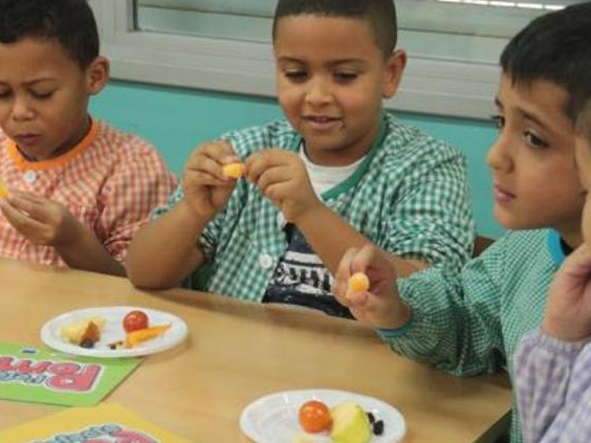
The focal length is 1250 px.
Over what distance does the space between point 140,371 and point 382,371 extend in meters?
0.31

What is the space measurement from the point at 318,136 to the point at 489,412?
65 centimetres

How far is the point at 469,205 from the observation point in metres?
2.04

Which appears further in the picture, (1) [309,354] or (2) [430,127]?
(2) [430,127]

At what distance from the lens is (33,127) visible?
7.39ft

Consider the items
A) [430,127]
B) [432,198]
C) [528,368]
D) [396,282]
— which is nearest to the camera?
[528,368]

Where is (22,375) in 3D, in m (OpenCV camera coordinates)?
(-0.34, 0.19, 1.57)

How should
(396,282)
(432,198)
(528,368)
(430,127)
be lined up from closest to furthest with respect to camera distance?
1. (528,368)
2. (396,282)
3. (432,198)
4. (430,127)

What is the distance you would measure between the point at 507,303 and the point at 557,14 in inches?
15.4

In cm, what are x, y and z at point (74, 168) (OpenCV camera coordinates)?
(-41, -10, 233)

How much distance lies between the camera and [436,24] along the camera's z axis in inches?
120

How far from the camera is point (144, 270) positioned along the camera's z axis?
1948 mm

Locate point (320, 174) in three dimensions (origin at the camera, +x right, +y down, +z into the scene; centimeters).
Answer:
(4, -8, 207)

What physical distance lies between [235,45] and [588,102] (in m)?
2.06

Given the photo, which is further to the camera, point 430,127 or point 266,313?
point 430,127

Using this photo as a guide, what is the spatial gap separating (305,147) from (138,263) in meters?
0.36

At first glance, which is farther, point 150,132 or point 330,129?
point 150,132

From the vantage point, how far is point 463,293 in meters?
1.75

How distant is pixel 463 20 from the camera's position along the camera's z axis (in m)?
3.02

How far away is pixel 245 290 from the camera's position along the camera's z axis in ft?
6.78

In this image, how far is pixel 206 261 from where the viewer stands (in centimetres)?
212

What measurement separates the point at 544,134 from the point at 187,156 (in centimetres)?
187

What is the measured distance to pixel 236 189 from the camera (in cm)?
211
